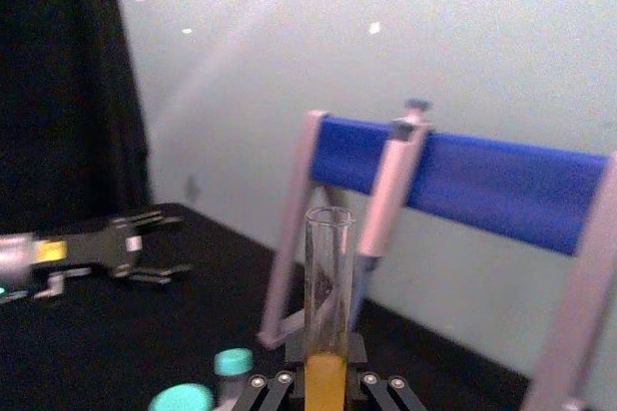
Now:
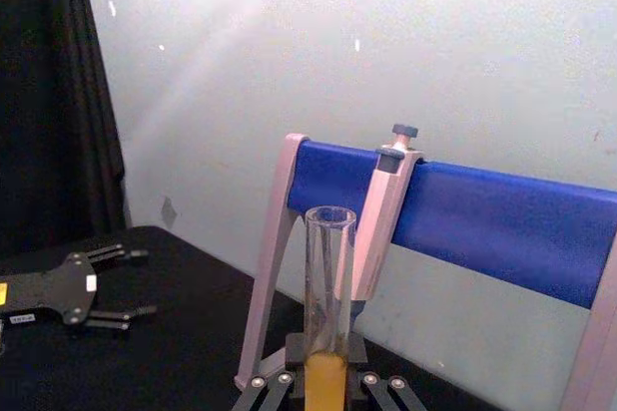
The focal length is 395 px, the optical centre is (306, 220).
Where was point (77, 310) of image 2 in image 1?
[125, 265]
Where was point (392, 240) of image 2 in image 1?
[405, 204]
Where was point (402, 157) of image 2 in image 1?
[415, 128]
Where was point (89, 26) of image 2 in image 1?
[115, 12]
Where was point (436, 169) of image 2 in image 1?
[446, 139]
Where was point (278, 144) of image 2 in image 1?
[299, 120]
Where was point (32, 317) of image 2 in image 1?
[86, 271]
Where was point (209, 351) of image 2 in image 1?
[235, 313]
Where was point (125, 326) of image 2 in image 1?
[165, 281]
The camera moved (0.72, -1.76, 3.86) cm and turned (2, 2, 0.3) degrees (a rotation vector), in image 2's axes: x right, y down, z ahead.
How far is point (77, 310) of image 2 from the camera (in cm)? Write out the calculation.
Same point in image 1: (125, 265)
Lens distortion: small
Corrected for the turn = (125, 265) rotated by (-2, -2, -0.3) degrees = (107, 281)
Disparity in x = 107 - 77 = 30 px
Pixels from centre = 107 - 306 = -199 px
Depth = (focal length * move right - pixels from centre * move ahead) / disparity = (395 * 0.72 - (-199) * 3.86) / 30 = (284.4 - (-768.14)) / 30 = 1052.54 / 30 = 35.1 cm
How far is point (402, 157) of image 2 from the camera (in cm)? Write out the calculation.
Same point in image 1: (415, 128)
Lens distortion: small
Corrected for the turn = (415, 128) rotated by (-2, -2, -0.3) degrees = (399, 143)
Disparity in y = 143 - 157 = -14 px
Pixels from centre = 143 - 220 = -77 px
Depth = (focal length * move down - pixels from centre * move ahead) / disparity = (395 * (-1.76) - (-77) * 3.86) / (-14) = (-695.2 - (-297.22)) / (-14) = -397.98 / (-14) = 28.4 cm
